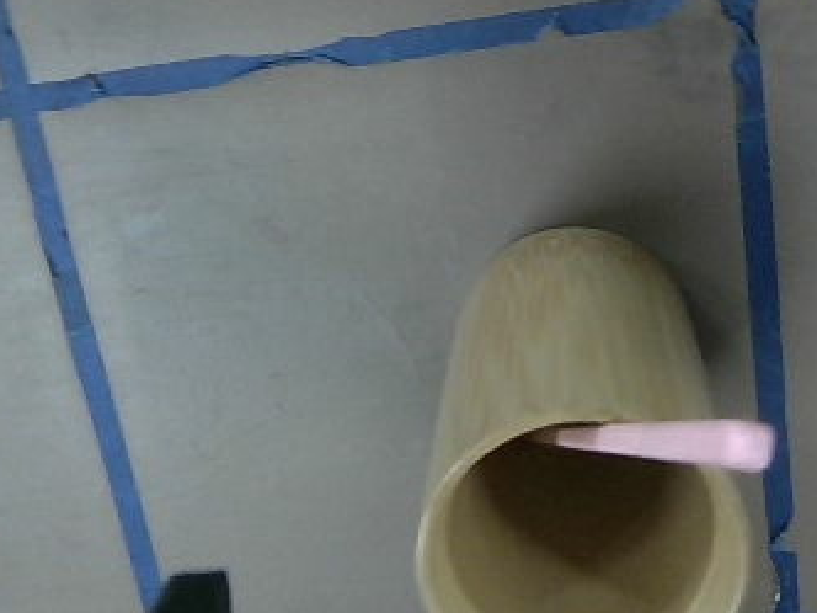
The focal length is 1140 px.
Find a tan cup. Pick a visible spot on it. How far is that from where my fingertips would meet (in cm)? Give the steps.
Where the fingertips would meet: at (576, 602), depth ~ 16.0 cm
Tan cup: at (579, 574), depth ~ 32.8 cm
Forward = object depth - fingertip depth = 32.8 - 16.0 = 16.8 cm
Right of the fingertips ~ 1.2 cm
Down from the fingertips ~ 5.6 cm
Distance = sqrt(forward**2 + right**2 + down**2) = sqrt(16.8**2 + 1.2**2 + 5.6**2) = 17.7 cm
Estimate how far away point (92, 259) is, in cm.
39.5
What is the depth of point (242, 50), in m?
0.370
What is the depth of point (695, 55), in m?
0.364
